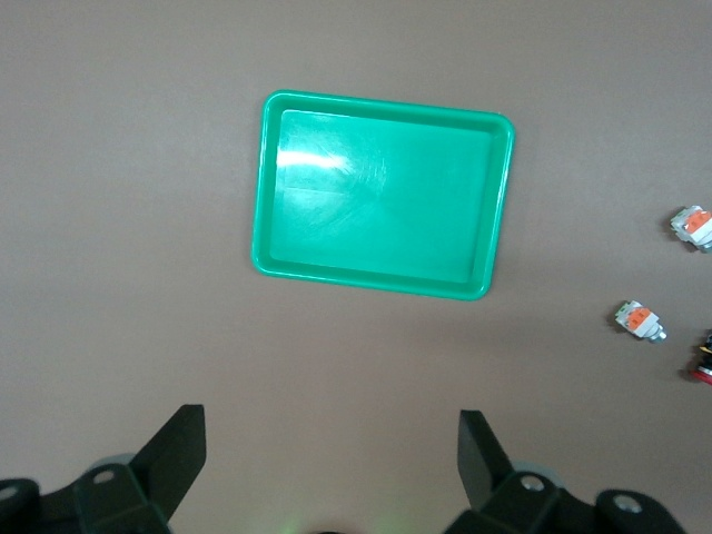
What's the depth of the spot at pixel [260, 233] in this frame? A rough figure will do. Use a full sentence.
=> The spot at pixel [260, 233] is at a depth of 609 millimeters.
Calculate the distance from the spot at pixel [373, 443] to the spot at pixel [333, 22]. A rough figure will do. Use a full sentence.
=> Measured in 3D, the distance from the spot at pixel [373, 443] to the spot at pixel [333, 22] is 613 millimeters.
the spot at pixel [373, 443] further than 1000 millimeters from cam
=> nope
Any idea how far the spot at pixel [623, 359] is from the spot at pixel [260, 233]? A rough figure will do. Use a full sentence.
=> The spot at pixel [260, 233] lies at a distance from the spot at pixel [623, 359] of about 563 millimeters.
